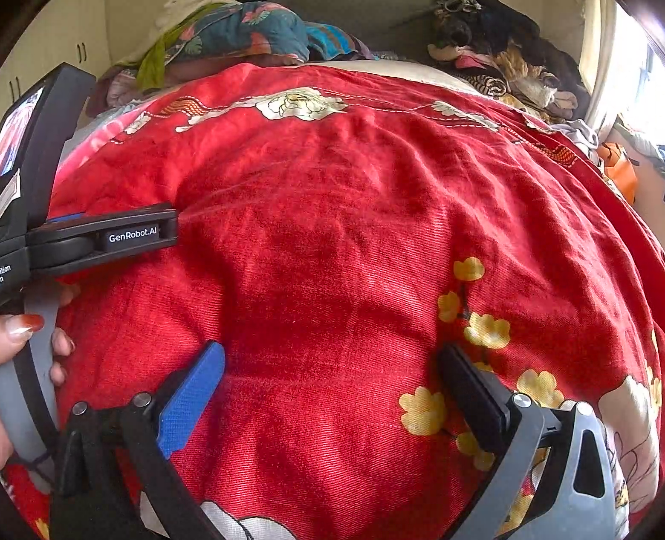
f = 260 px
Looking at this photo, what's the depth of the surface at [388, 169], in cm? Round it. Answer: 16
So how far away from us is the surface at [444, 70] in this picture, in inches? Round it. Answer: 43
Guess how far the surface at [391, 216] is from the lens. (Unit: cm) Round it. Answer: 12
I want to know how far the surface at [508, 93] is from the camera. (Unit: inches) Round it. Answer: 37
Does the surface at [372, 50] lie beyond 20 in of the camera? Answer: Yes
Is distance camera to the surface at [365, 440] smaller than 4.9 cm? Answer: No
